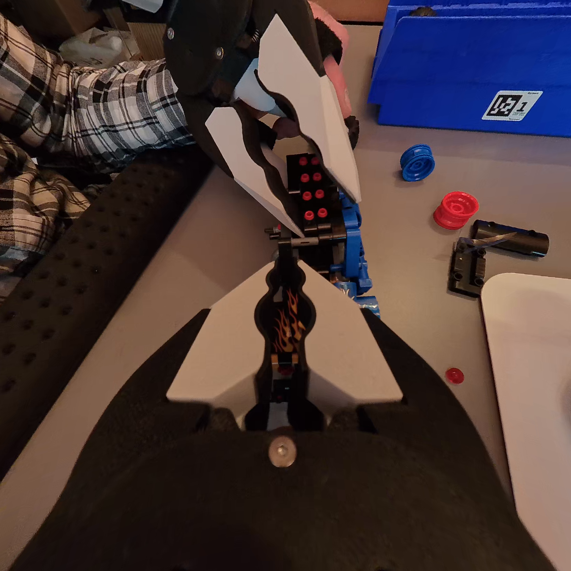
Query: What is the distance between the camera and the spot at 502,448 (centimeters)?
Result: 16.1
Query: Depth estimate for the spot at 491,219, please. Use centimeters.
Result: 24.0
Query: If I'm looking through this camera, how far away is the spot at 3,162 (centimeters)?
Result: 24.1
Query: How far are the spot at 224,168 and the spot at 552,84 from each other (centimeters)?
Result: 33.8
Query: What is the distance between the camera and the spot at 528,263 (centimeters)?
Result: 21.6
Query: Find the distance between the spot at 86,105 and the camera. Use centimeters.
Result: 28.4
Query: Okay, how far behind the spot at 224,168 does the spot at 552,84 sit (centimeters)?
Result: 7.4
